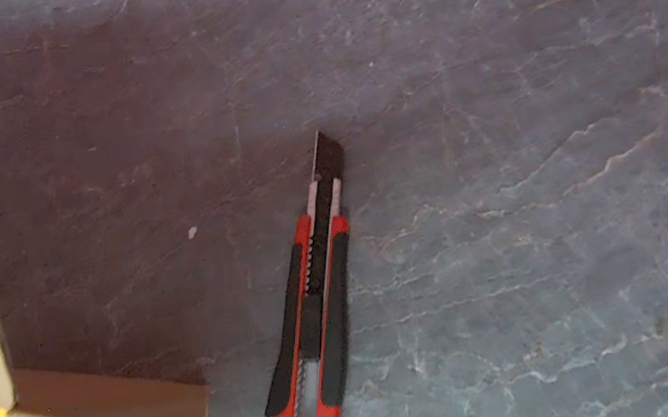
> What's the z-distance of the spot at pixel x=609, y=237 from the camera? Roughly is fine.
30 centimetres
> How far from the camera would you say the knife at x=309, y=328 is? Roughly is fine.
29 centimetres
> Which sits in front relative to the camera, the spot at pixel x=468, y=402 or the spot at pixel x=15, y=48?
the spot at pixel x=468, y=402
